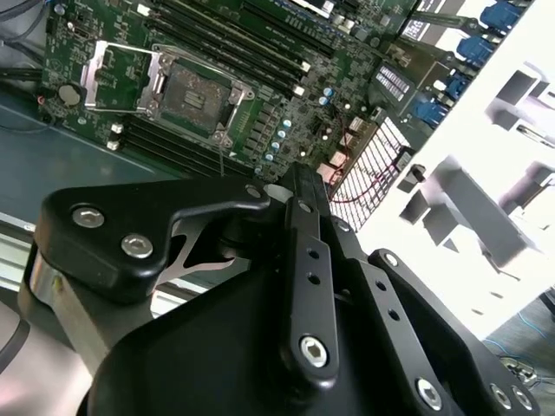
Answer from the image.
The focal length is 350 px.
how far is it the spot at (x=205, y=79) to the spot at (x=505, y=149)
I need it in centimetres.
Roughly 32.2 cm.
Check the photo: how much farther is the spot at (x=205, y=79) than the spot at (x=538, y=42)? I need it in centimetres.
Roughly 15.9 cm farther from the camera.
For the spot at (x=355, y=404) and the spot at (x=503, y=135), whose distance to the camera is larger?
It's the spot at (x=503, y=135).
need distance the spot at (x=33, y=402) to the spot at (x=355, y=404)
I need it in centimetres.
approx 42.6 cm
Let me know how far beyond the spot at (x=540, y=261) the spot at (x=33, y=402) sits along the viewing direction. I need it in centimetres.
Roughly 8.2 cm.
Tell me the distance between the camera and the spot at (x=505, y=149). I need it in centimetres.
Maybe 36.7 cm.
